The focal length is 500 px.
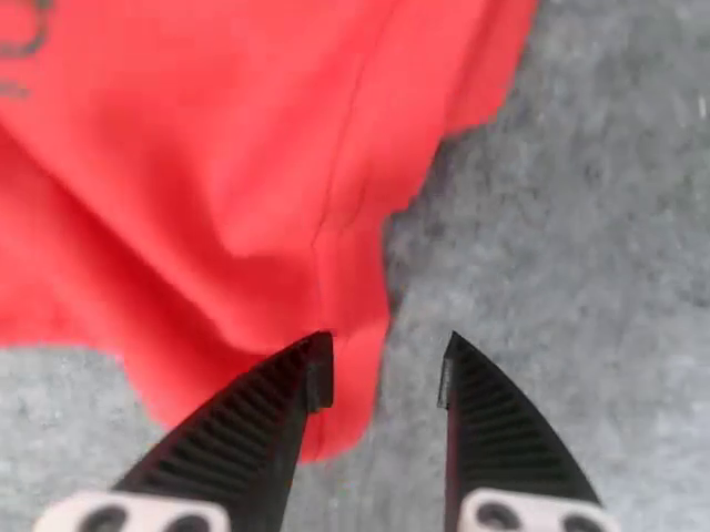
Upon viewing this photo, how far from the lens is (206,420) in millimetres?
93

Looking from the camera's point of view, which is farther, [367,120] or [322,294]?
[322,294]

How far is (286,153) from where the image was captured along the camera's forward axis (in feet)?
0.376

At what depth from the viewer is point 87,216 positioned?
125mm

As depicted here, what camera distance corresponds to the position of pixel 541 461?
86mm

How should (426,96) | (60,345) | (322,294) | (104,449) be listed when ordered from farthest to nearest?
(104,449)
(60,345)
(322,294)
(426,96)

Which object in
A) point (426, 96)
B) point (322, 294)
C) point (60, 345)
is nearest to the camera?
point (426, 96)

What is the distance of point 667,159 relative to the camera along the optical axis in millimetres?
117

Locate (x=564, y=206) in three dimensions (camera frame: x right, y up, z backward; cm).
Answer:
(4.9, 1.5, -12.4)

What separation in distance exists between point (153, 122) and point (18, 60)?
34mm

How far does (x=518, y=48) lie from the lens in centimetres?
10.8

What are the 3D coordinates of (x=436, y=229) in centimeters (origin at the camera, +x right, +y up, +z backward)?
(1.8, 0.9, -12.9)

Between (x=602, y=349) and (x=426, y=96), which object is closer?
(x=426, y=96)

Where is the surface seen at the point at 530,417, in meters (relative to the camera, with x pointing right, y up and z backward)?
(0.032, -0.029, -0.098)

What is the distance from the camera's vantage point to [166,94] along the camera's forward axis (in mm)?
116

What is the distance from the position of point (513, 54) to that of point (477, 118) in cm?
1.5

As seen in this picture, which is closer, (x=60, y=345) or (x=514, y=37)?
(x=514, y=37)

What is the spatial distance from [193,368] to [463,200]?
85 millimetres

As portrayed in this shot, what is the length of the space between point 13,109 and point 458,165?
0.108 meters

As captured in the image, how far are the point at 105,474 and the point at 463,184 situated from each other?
0.165m

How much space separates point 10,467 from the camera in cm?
18.6

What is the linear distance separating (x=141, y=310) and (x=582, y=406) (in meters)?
0.130

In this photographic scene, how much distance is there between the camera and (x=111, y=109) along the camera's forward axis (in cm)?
11.7
